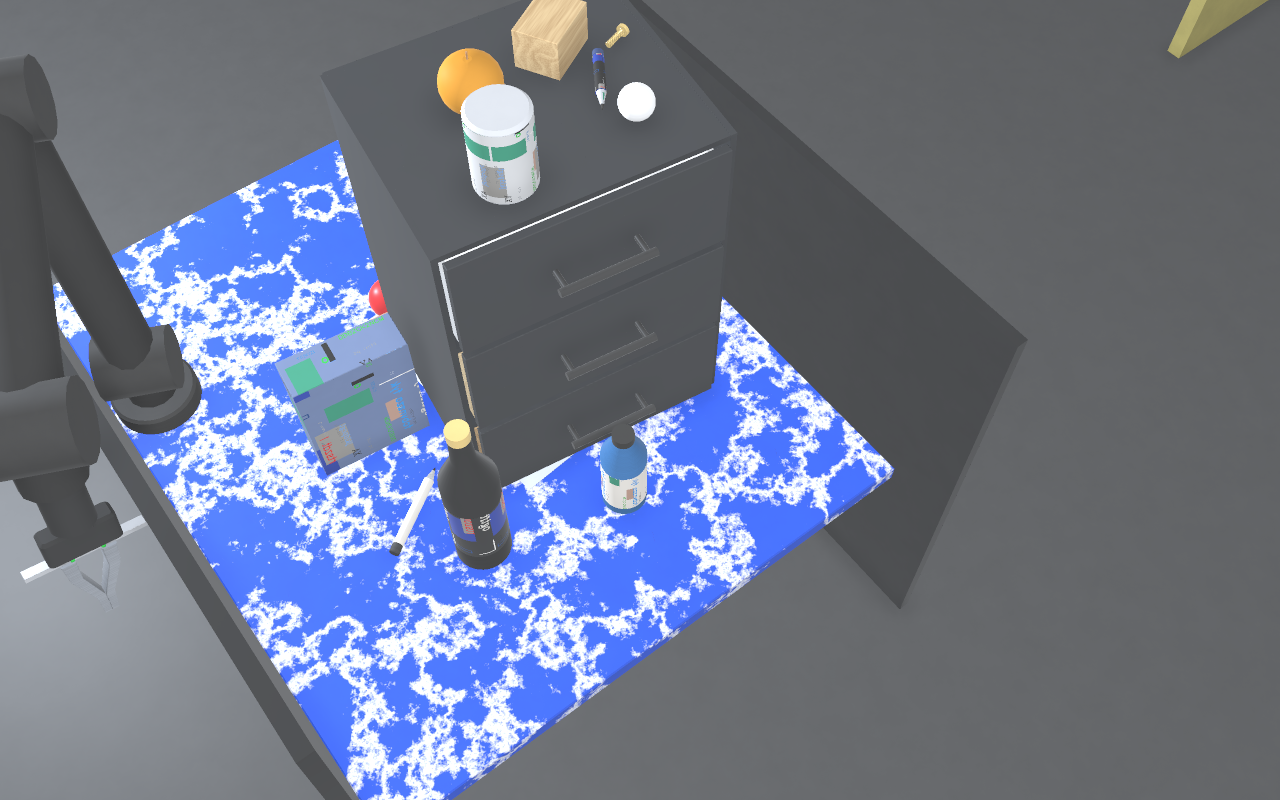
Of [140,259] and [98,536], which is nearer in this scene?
[98,536]

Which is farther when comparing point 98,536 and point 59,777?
point 59,777

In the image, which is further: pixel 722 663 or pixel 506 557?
pixel 722 663

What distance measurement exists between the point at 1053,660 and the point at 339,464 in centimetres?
143.8

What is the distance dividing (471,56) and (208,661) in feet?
4.911

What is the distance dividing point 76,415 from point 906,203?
2202 mm

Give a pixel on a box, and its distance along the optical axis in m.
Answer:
(355, 392), 1.636 m

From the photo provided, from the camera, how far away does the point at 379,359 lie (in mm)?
1610

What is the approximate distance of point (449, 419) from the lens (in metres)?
1.712

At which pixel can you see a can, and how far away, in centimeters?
[501,143], 125.7 centimeters

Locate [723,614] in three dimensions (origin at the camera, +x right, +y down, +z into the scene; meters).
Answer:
(0.164, 0.421, 2.443)

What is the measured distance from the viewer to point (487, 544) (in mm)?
1611

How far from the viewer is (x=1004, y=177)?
305.3 cm

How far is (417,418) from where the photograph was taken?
5.774 ft

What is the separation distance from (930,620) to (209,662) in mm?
1396

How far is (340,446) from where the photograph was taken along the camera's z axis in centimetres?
171.0

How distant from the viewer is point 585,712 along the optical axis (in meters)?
2.338

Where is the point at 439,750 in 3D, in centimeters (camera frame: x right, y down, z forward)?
(-24.8, 43.3, 154.1)

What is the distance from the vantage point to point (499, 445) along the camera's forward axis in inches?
64.29
